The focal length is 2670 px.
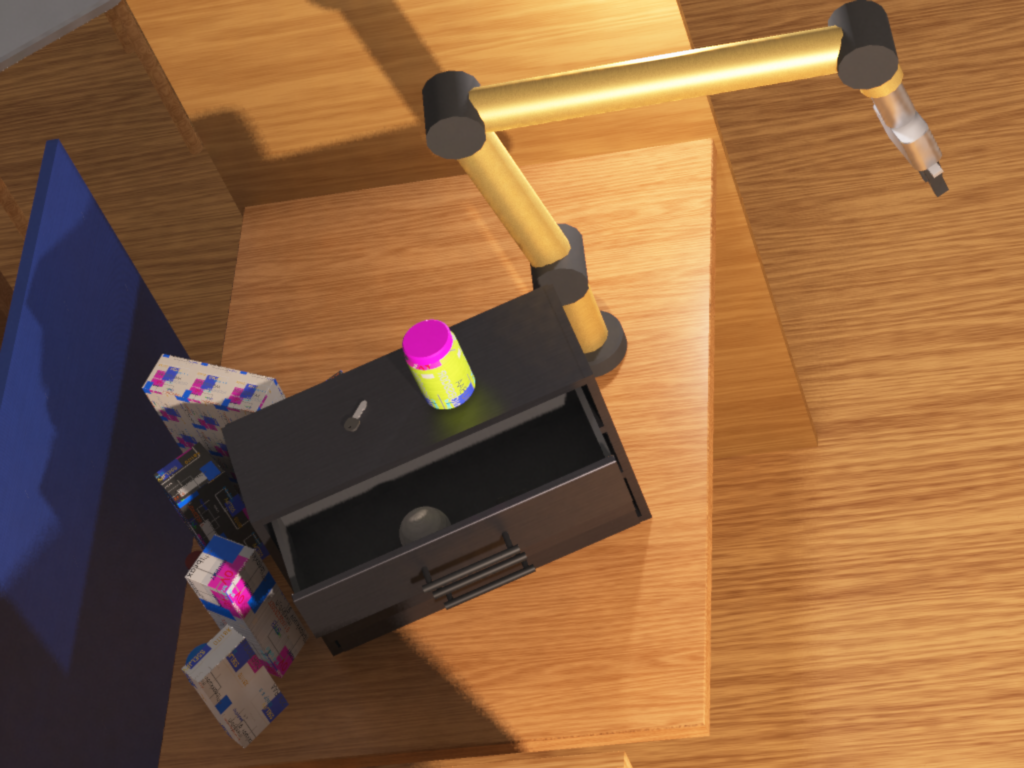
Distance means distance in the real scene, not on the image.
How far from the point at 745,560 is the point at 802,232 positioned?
71.2 cm

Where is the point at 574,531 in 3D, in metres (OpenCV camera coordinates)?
(0.081, 0.190, 3.445)

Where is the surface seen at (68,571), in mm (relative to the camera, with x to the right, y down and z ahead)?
(-652, 276, 3927)

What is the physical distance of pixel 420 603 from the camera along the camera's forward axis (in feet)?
11.629

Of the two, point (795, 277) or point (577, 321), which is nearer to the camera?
point (577, 321)

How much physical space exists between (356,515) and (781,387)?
1.211 meters

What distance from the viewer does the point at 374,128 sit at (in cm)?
399.7

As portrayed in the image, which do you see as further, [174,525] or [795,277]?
[795,277]

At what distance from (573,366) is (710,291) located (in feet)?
1.630

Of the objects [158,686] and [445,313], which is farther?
[158,686]

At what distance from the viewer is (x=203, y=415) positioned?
11.667ft

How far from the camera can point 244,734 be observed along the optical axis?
352.2 centimetres

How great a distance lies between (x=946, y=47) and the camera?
505.2 centimetres

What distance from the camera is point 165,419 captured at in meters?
3.617

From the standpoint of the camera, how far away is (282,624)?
140.02 inches

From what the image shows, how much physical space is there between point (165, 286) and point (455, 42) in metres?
1.548

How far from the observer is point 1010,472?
14.543 feet
